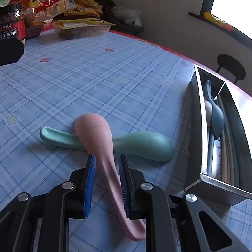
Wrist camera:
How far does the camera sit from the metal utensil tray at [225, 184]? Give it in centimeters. About 10.8cm.
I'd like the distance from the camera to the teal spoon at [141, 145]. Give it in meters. Depth: 0.150m.
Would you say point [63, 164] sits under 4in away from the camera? No
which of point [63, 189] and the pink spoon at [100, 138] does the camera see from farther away The more distant is the pink spoon at [100, 138].
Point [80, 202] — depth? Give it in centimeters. I'd estimate 6.6cm.
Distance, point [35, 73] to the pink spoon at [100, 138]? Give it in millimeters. Just about 193mm.
